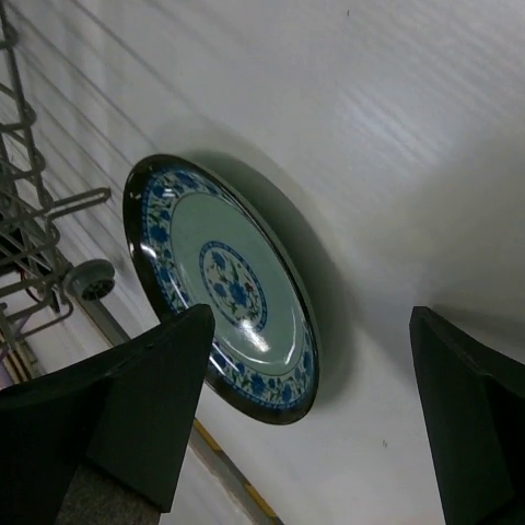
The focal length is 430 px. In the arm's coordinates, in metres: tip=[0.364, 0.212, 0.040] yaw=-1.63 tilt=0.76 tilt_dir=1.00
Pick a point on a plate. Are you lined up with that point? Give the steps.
Plate: at (201, 245)
Going straight down, the gripper lands at: (355, 282)
Offset right in the picture ≈ -0.099 m
Offset up in the picture ≈ -0.017 m (measured parallel to the ground, though from here the point appears above the landing spot)
Picture right, in the arm's axes = (cos(yaw), sin(yaw)) = (cos(-1.63), sin(-1.63)) = (-0.059, -0.998)
Picture up, in the arm's axes = (-sin(yaw), cos(yaw)) = (0.998, -0.059)
Move = offset right × picture right + offset up × picture up = -0.099 × (-0.059, -0.998) + (-0.017) × (0.998, -0.059) = (-0.011, 0.100) m
Target = tip + move = (0.364, 0.212) + (-0.011, 0.100) = (0.353, 0.312) m
Length of the move = √((-0.011)² + 0.100²) = 0.101 m
Lined up (within 0.02 m)? 0.101 ≥ 0.02, so no
